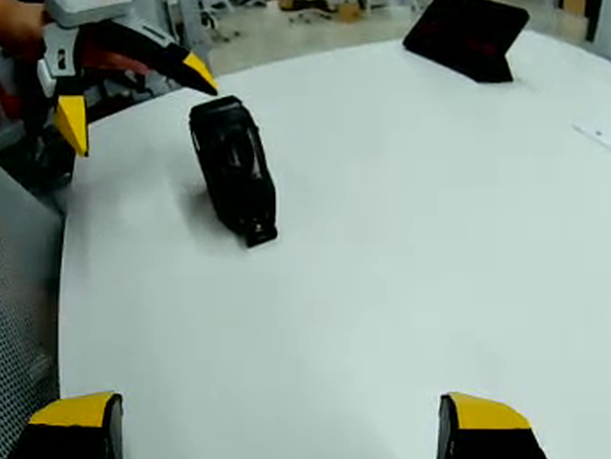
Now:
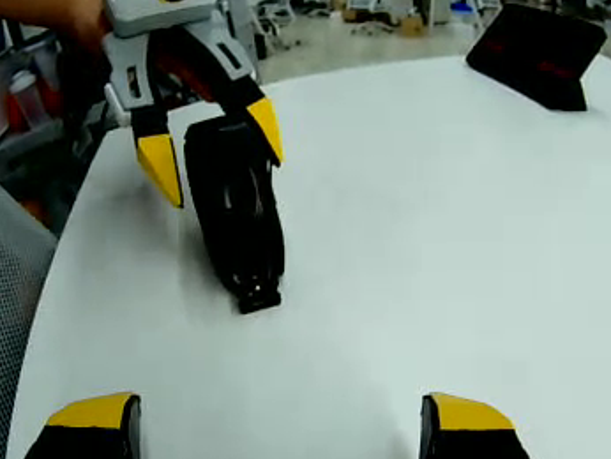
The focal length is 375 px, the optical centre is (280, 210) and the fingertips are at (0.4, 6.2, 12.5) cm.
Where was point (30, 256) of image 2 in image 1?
[44, 236]
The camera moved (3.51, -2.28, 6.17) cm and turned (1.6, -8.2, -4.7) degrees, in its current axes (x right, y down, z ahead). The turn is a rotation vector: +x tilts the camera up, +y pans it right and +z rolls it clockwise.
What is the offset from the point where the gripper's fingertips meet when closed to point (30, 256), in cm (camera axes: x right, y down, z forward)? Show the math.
Match in image 1: (44, 236)
Lens distortion: too large to triangulate
Depth ≈ 27.0 cm
Right of the camera ≈ -21.6 cm
Down from the camera ≈ 4.0 cm
From the fingertips = (right, down, depth) - fingertips = (-21.6, 4.0, 27.0) - (0.4, 6.2, 12.5) = (-22.0, -2.2, 14.5) cm
Between the fingers? no
